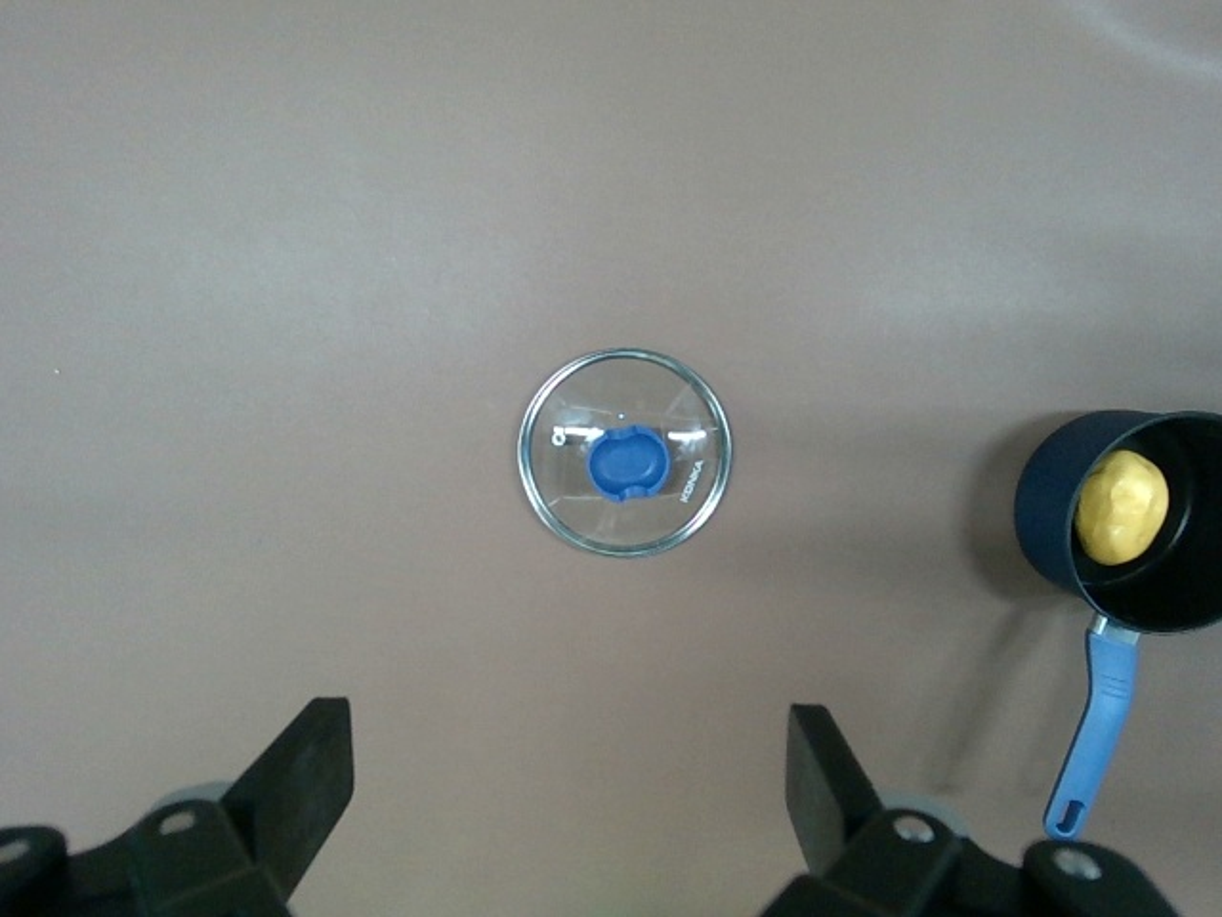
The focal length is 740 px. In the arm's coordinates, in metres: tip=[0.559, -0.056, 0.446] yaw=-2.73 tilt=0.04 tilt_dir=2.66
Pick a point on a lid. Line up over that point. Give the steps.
Lid: pixel (625, 453)
Where the gripper would land: (591, 485)
Gap right in the picture ≈ 0.027 m
Gap up in the picture ≈ 0.024 m
Picture right, in the arm's axes = (cos(yaw), sin(yaw)) = (cos(-2.73), sin(-2.73)) = (-0.916, -0.400)
Picture up, in the arm's axes = (-sin(yaw), cos(yaw)) = (0.400, -0.916)
Move = gap right * picture right + gap up * picture up = 0.027 * (-0.916, -0.400) + 0.024 * (0.400, -0.916) = (-0.015, -0.033) m
Target = tip + move = (0.559, -0.056) + (-0.015, -0.033) = (0.544, -0.089) m
Length of the move = sqrt((-0.015)^2 + (-0.033)^2) = 0.036 m
Lined up to begin with (within 0.02 m)? 0.036 >= 0.02, so no
